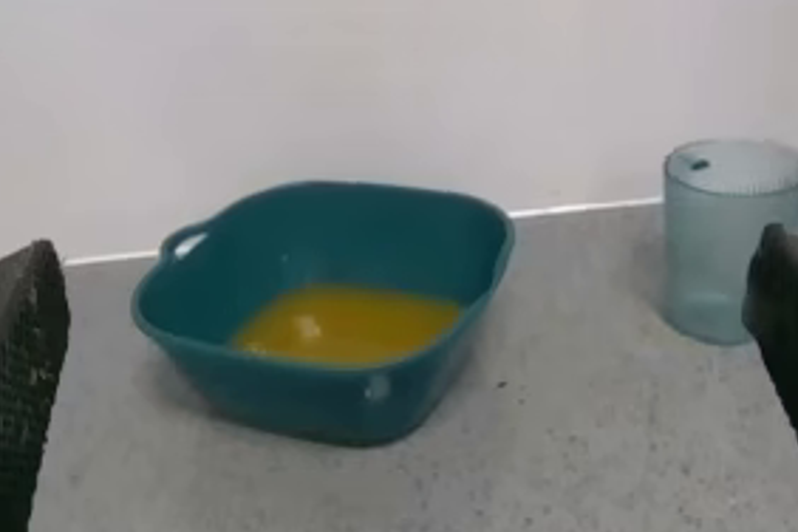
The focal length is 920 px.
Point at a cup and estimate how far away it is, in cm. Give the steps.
Location: (768, 176)
Edges: (728, 344), (739, 143)
Size in the image = √((739 − 728)² + (344 − 143)²) = 201 px
Physical size ≈ 12.9 cm
Depth = focal length × physical size / size in the image = 920 × 12.9 / 201 = 59.0 cm
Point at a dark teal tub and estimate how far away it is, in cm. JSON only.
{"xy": [315, 233], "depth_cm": 67.8}
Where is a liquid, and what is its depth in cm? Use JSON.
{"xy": [340, 324], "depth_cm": 64.8}
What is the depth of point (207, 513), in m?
0.51
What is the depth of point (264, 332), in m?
0.65
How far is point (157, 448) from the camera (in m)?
0.56
